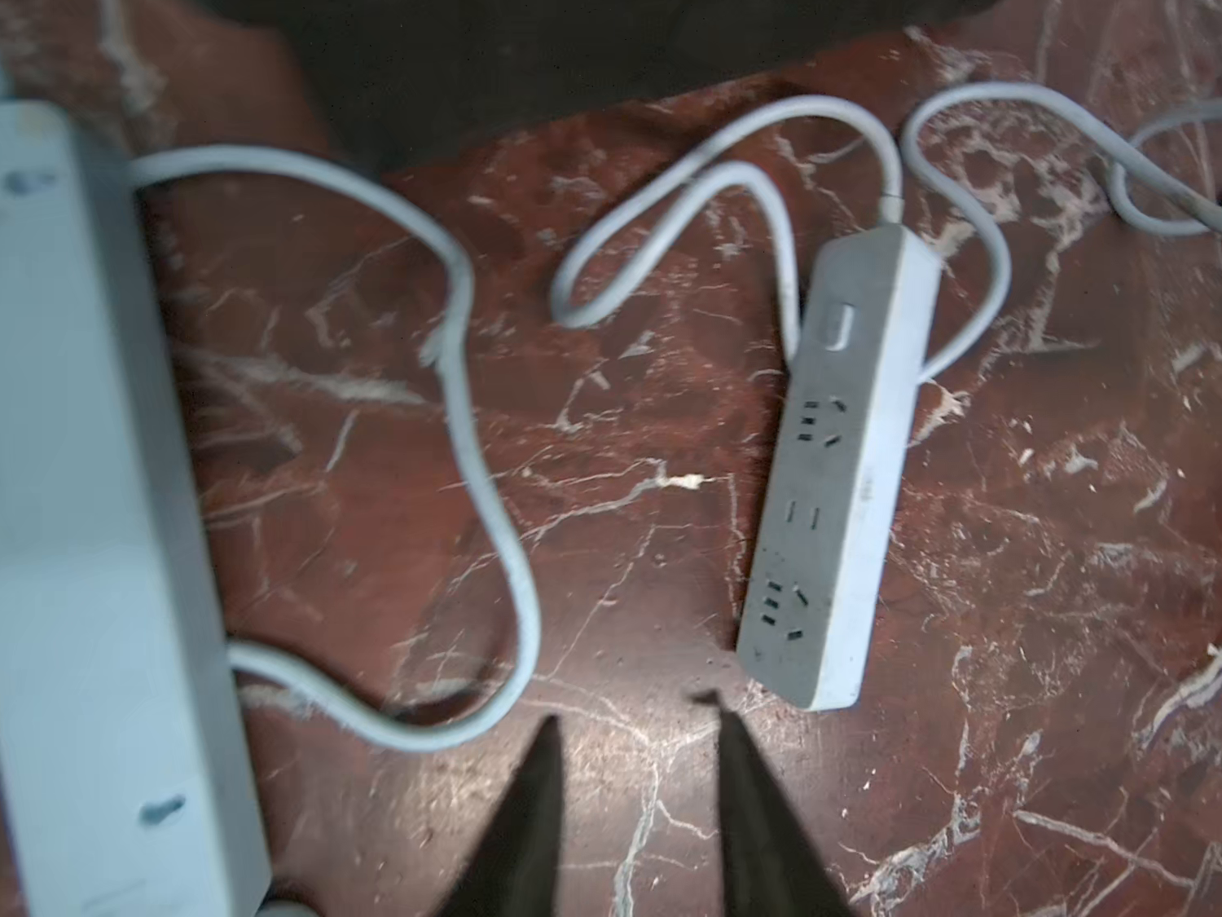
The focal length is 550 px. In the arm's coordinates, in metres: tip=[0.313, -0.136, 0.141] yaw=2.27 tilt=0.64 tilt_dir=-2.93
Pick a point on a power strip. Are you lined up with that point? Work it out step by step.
Power strip: pixel (845, 429)
Spot straight below the gripper: (550, 614)
Gap right in the picture ≈ 0.110 m
Gap up in the picture ≈ 0.058 m
Picture right, in the arm's axes = (cos(yaw), sin(yaw)) = (cos(2.27), sin(2.27)) = (-0.644, 0.765)
Picture up, in the arm's axes = (-sin(yaw), cos(yaw)) = (-0.765, -0.644)
Move = gap right * picture right + gap up * picture up = 0.110 * (-0.644, 0.765) + 0.058 * (-0.765, -0.644) = (-0.115, 0.047) m
New position = tip + move = (0.313, -0.136) + (-0.115, 0.047) = (0.198, -0.089) m
Distance to move = sqrt((-0.115)^2 + 0.047^2) = 0.124 m
Lined up (within 0.02 m)? 0.124 >= 0.02, so no
